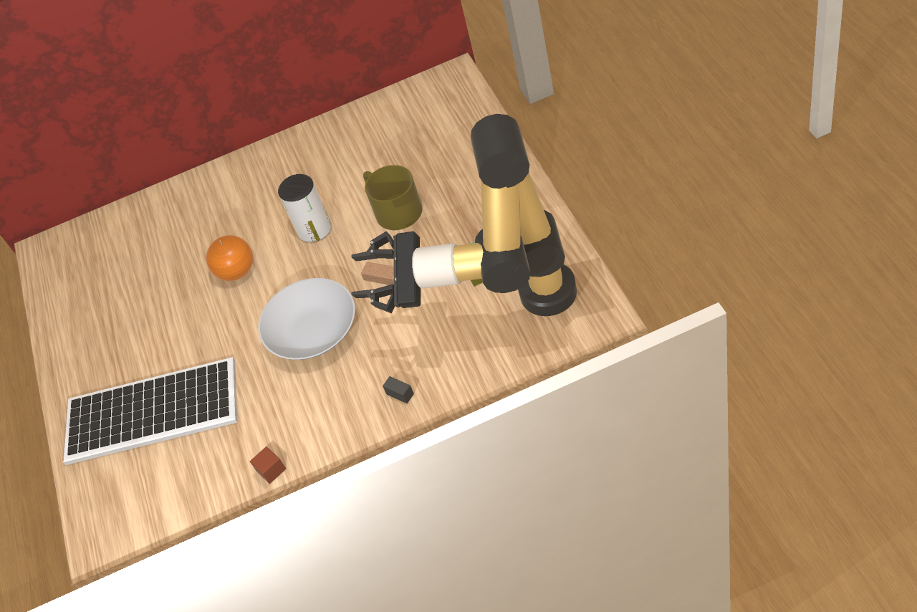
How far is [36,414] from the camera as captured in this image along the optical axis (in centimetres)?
314.4

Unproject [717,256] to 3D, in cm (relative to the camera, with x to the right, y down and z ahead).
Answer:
(69.8, -13.4, 300.5)

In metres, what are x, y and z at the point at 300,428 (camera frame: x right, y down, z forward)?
(-0.259, 0.201, 1.825)

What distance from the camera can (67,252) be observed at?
7.162ft

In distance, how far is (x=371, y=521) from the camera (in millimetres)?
1455

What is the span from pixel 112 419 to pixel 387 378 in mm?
483

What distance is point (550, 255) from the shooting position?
68.84 inches

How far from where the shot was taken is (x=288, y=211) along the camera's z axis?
2.007m

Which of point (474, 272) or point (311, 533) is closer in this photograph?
point (311, 533)

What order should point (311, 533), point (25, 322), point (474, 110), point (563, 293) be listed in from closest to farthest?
point (311, 533) < point (563, 293) < point (474, 110) < point (25, 322)

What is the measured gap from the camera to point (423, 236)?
202.3cm

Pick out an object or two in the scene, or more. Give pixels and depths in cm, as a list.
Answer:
- cube [268,465]: 175.2 cm
- block [398,390]: 179.7 cm

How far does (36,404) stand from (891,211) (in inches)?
95.38

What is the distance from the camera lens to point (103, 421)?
6.213 feet

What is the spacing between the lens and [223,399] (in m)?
1.870

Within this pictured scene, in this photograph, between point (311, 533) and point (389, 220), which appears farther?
point (389, 220)

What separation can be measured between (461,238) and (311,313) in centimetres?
29.7

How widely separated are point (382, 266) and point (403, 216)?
11.2 cm
